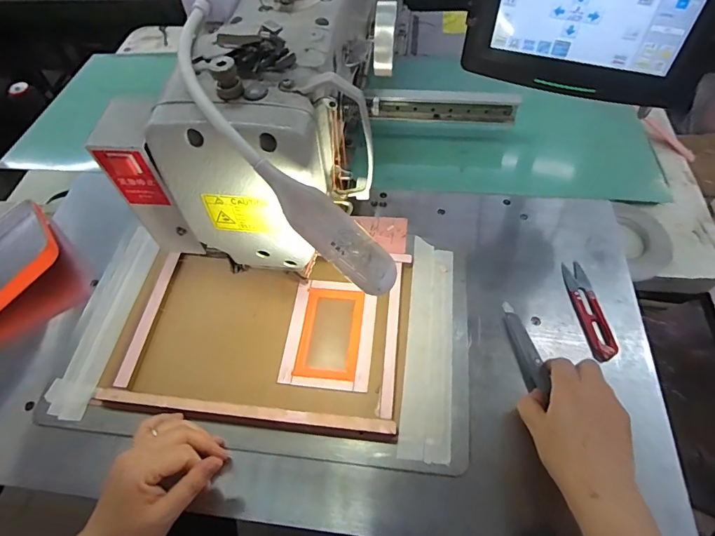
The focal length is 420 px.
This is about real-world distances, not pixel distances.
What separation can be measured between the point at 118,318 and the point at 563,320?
0.503 meters

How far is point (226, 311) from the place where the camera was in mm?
482

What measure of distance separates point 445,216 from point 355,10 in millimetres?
254

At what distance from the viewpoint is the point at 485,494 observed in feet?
1.215

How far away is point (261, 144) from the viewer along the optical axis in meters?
0.270

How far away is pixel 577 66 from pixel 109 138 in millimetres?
403

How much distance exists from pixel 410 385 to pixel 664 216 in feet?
1.811

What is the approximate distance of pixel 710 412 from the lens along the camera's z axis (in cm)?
74.4

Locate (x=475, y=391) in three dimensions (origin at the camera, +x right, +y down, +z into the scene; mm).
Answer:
(117, 122, 420)

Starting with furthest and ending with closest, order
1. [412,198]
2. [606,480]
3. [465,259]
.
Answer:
1. [412,198]
2. [465,259]
3. [606,480]

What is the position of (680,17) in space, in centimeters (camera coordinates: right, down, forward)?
(26.1, -20.2, 34.3)

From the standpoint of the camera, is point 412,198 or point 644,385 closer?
point 644,385

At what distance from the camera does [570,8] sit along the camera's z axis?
1.209ft

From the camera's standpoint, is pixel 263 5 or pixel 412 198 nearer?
pixel 263 5

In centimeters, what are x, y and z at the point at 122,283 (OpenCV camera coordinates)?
(-28.7, 1.8, 51.7)

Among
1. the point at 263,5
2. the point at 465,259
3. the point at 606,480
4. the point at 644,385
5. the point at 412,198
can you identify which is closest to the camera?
the point at 606,480

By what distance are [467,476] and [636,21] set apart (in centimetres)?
41.7

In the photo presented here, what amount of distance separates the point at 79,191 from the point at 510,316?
61.5cm

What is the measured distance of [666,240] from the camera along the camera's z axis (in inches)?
25.31

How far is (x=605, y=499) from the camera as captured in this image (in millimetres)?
305

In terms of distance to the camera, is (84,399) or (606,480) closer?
(606,480)

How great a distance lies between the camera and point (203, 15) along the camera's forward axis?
33.7 centimetres

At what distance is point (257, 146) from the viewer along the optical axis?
0.887ft
